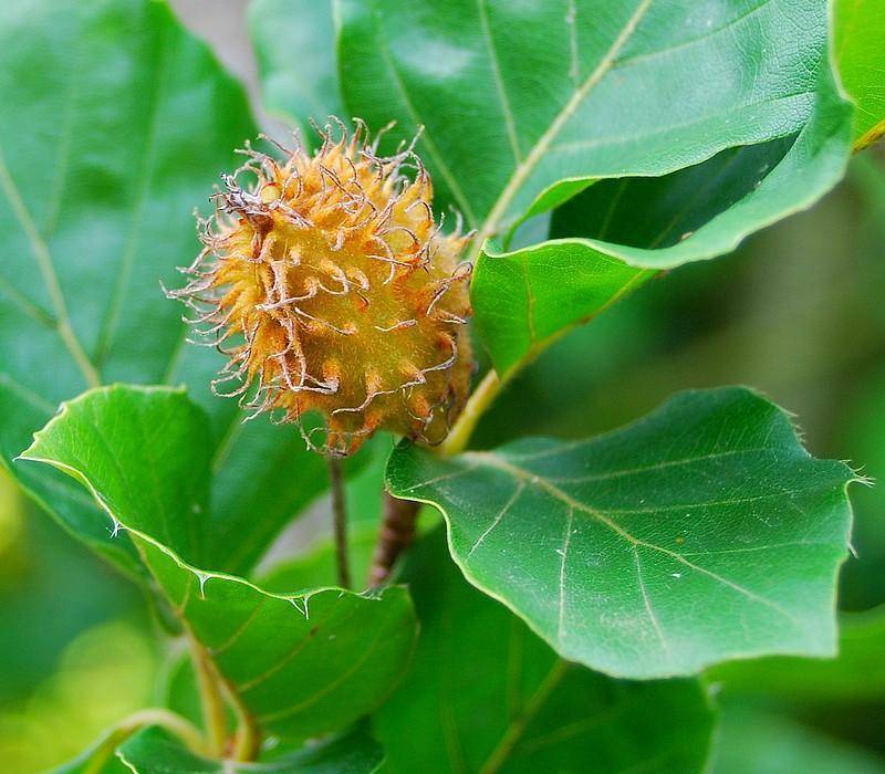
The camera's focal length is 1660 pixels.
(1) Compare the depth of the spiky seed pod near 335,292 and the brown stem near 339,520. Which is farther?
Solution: The brown stem
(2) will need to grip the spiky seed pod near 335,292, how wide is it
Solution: 2.0 cm
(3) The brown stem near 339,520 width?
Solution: 0.1 cm
